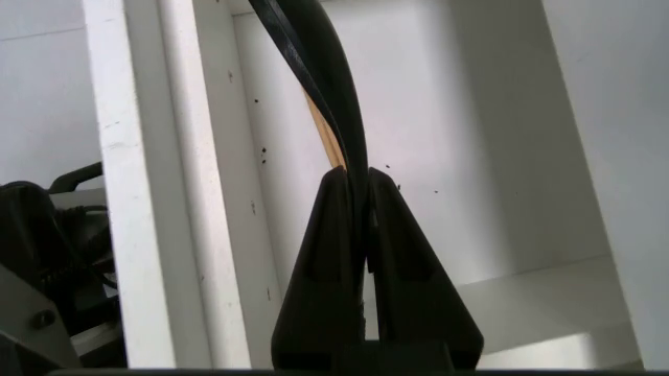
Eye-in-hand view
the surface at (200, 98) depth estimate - 6.9 inches
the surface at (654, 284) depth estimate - 4.2 inches
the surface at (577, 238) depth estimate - 11.0 inches
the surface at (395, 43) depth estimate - 12.0 inches
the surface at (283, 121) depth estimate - 12.0 inches
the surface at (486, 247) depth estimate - 11.2 inches
